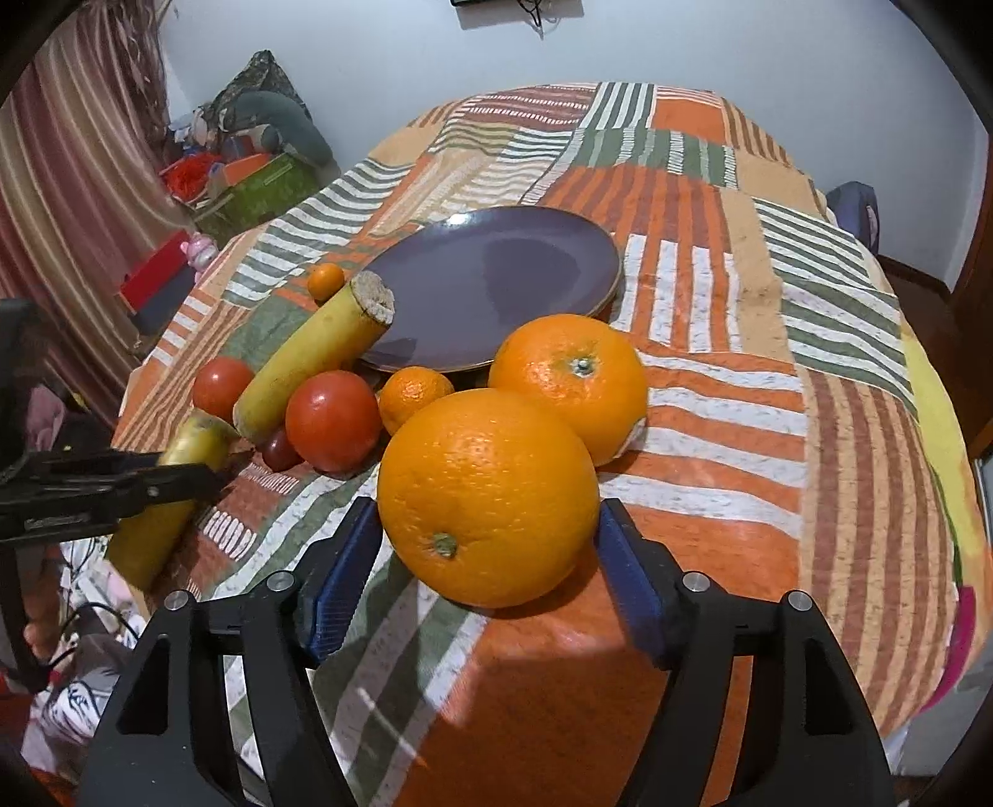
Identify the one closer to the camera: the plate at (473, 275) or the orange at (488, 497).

The orange

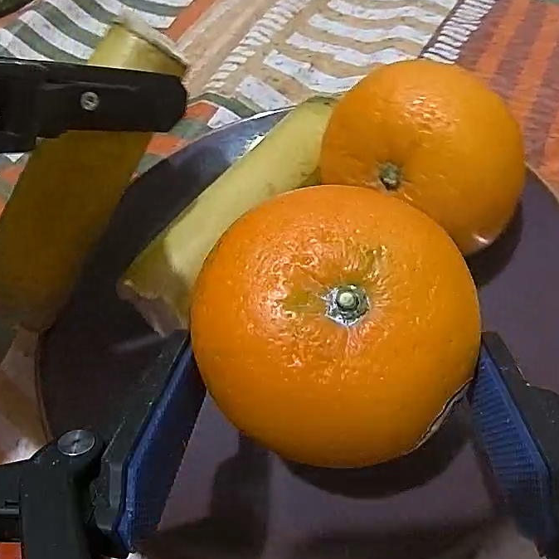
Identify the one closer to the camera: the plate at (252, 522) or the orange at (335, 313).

The orange

